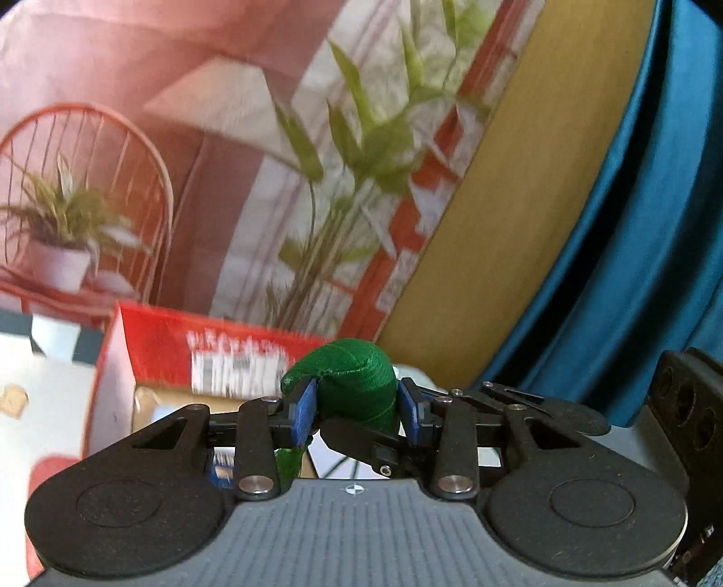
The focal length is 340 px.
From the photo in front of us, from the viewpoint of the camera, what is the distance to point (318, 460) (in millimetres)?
394

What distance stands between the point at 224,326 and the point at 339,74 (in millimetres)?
441

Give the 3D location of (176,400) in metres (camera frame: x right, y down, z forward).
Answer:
(-0.232, 0.125, 0.379)

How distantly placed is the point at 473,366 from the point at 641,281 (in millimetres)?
462

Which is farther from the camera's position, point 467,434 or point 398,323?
point 398,323

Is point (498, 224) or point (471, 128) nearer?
point (471, 128)

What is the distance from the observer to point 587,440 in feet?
0.222

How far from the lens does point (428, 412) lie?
105 mm

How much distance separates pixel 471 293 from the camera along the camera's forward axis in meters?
0.748

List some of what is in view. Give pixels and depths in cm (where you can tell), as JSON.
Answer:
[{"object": "green thread-wound ball", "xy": [353, 379]}, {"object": "red strawberry box", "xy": [158, 334], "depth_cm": 34.6}, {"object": "blue curtain", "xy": [633, 225], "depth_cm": 45.3}, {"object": "white barcode label", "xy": [235, 370], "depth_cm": 41.1}, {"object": "printed backdrop", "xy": [225, 135], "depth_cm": 46.0}]

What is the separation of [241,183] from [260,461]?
53.4 cm

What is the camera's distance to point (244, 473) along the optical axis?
0.062 metres

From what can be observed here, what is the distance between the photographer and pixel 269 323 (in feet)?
2.242

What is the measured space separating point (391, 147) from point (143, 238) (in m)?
0.474

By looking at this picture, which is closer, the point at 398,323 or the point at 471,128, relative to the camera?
the point at 471,128

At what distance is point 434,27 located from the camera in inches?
18.48

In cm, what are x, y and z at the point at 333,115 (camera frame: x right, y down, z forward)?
(-3.9, -32.2, 51.1)

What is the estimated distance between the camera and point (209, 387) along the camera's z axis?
0.406m
